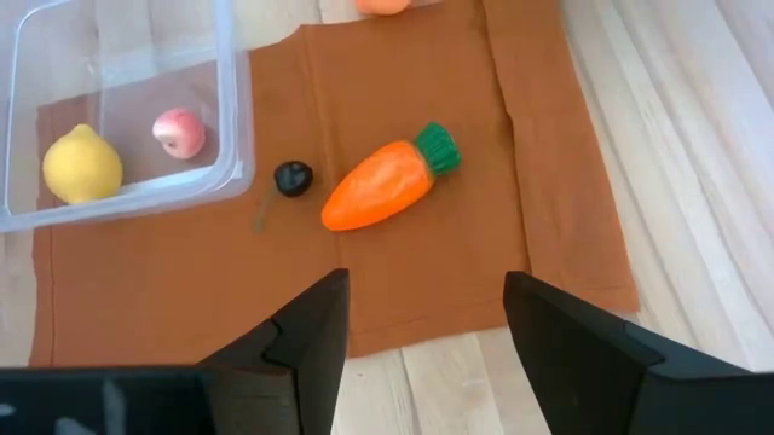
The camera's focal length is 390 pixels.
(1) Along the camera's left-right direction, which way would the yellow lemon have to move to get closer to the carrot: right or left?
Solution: Right.
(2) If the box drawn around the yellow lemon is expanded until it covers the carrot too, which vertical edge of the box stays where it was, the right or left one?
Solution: Left.
